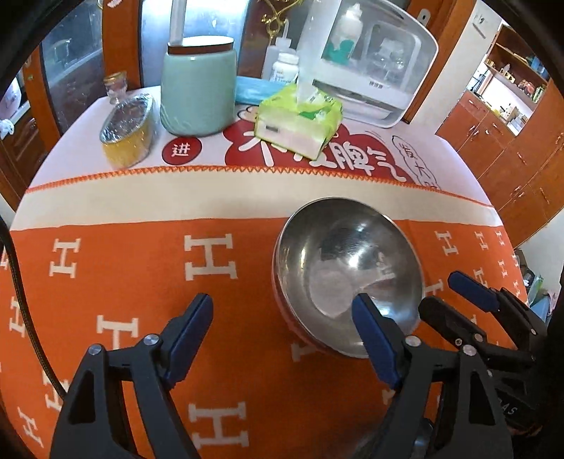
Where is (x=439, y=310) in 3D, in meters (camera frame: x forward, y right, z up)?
(0.105, 0.101, -0.045)

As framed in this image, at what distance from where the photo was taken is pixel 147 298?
156 millimetres

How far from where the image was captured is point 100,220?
0.176 metres

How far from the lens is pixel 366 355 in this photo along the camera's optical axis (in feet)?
0.373

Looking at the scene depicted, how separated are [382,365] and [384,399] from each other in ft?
0.466

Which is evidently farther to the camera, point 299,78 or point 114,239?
point 299,78

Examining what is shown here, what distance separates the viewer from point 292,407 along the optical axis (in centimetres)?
13.7

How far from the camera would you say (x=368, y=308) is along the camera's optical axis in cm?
9.7

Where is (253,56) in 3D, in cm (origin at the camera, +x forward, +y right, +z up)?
(37.4, -6.3, 43.2)

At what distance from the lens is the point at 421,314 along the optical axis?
0.384ft

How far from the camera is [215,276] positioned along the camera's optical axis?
18.1cm

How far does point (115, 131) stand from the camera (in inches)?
7.28

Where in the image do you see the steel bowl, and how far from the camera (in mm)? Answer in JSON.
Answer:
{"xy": [347, 279], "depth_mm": 185}

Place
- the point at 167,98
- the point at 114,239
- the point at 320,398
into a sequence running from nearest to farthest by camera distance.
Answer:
the point at 320,398 < the point at 114,239 < the point at 167,98

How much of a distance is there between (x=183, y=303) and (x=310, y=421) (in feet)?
0.479

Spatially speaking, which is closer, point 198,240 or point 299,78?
point 198,240

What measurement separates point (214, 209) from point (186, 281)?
8.0cm

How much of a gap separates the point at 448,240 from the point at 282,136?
0.309 metres
